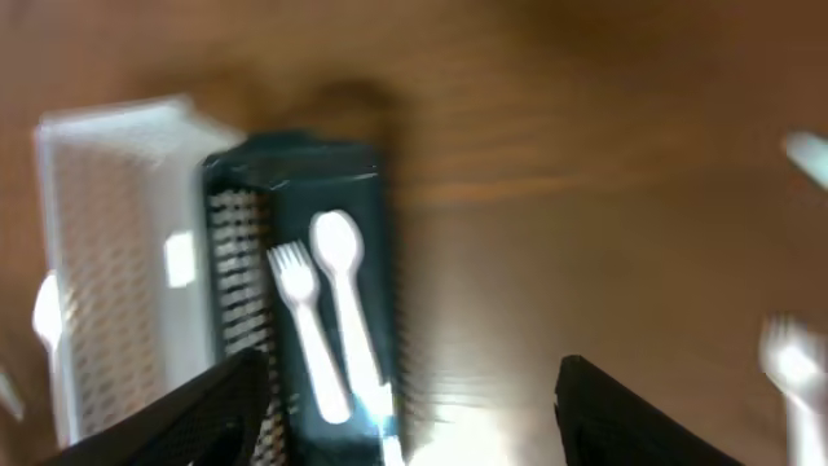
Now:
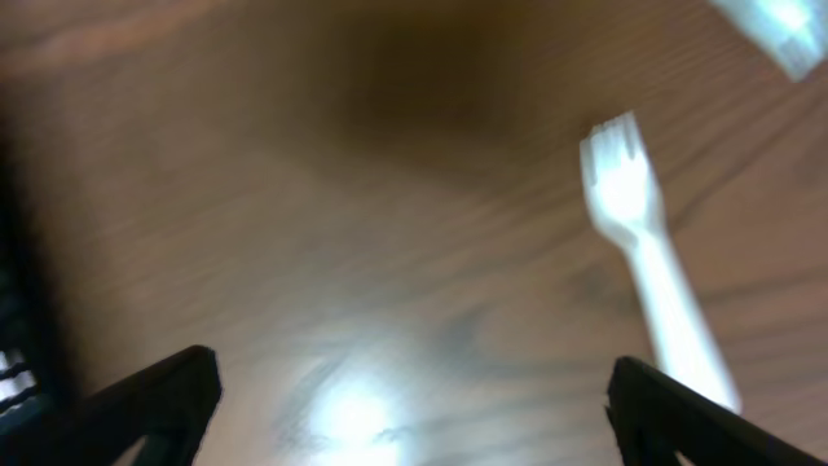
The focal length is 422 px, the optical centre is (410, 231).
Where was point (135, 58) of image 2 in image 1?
[487, 206]
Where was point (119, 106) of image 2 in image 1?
[470, 232]
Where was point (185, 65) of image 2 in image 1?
[518, 216]
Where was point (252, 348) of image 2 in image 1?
[516, 396]
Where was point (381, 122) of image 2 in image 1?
[636, 279]
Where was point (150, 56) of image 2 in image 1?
[497, 206]
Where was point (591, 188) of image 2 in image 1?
[768, 351]
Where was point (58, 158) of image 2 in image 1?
[425, 254]
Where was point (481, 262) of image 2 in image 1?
[681, 381]
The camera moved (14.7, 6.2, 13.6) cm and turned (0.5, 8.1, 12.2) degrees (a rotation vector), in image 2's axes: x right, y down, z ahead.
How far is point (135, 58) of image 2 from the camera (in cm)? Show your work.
Match in image 1: (487, 206)
Lens distortion: small
With the camera's turn undone = (487, 206) rotated by (-0.5, -8.1, -12.2) degrees = (420, 201)
Disparity in x = 420 - 135 = 285 px
Pixels from centre = 420 - 410 = 10 px
Depth = (focal length × move right - pixels from centre × move ahead) / disparity = (422 × 14.7 - 10 × 13.6) / 285 = (6203.4 - 136) / 285 = 6067.4 / 285 = 21.3 cm
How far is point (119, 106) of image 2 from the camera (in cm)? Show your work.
Match in image 1: (470, 232)
Lens distortion: small
With the camera's turn undone = (470, 232) rotated by (-0.5, -8.1, -12.2) degrees = (410, 229)
Disparity in x = 410 - 119 = 291 px
Pixels from centre = 410 - 410 = 0 px
Depth = (focal length × move right - pixels from centre × move ahead) / disparity = (422 × 14.7 - 0 × 13.6) / 291 = (6203.4 - 0) / 291 = 6203.4 / 291 = 21.3 cm
